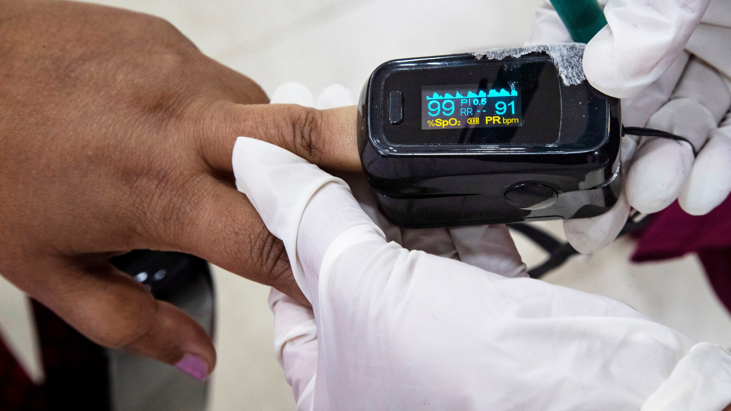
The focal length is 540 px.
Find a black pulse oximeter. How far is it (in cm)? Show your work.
Location: (487, 142)
Edge pixels: (358, 131), (617, 151)
Apparent size = sqrt((617 - 358)^2 + (151 - 131)^2) = 260 px
Physical size: about 5.9 cm
Distance from the camera = focal length * physical size / apparent size = 540 * 5.9 / 260 = 12.3 cm
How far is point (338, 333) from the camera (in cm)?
12.4
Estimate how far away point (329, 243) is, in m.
0.128
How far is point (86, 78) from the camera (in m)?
0.155
